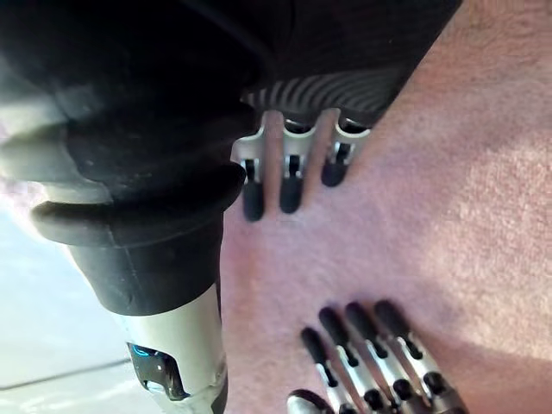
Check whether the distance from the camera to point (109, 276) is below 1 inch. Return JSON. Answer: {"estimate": false}
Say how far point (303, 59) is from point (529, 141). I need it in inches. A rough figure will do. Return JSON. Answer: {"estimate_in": 7}
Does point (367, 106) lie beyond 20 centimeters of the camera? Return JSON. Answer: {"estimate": false}
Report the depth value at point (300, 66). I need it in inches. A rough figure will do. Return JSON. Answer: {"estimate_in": 3}
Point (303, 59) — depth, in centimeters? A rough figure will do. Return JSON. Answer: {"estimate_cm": 6}
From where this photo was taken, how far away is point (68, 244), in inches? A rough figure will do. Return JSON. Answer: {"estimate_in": 2}
